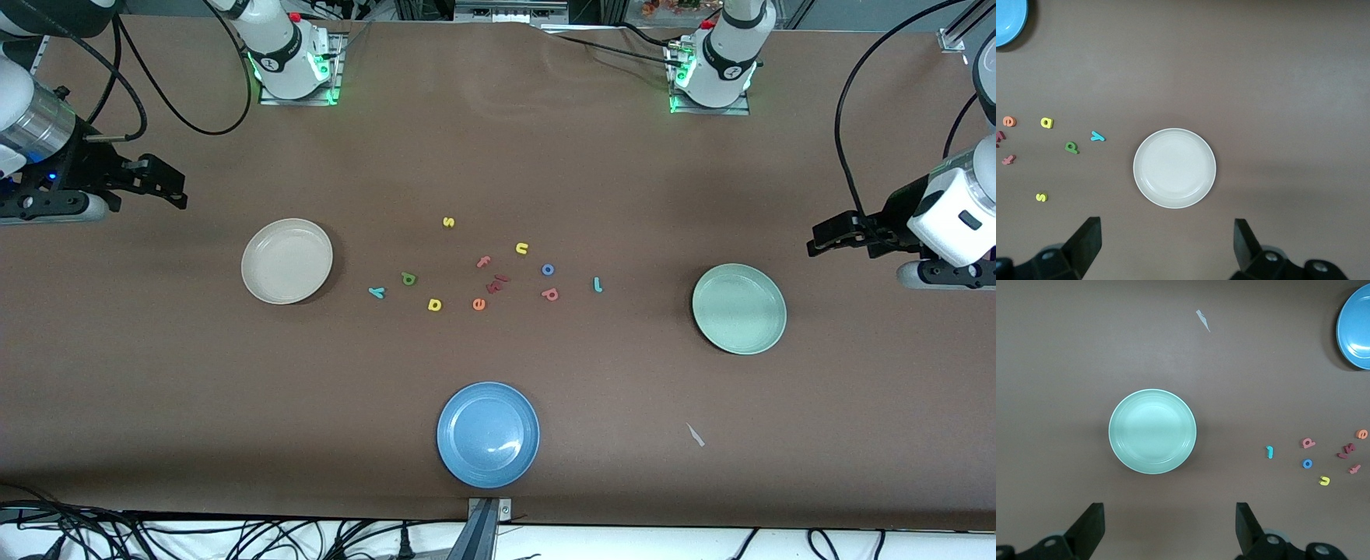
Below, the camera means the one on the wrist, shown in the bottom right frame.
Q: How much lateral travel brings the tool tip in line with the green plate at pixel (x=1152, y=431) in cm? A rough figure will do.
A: 7 to the left
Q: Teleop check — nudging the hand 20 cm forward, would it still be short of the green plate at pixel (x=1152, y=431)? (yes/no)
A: yes
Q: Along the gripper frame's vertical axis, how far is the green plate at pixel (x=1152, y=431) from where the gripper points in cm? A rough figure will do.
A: 1 up
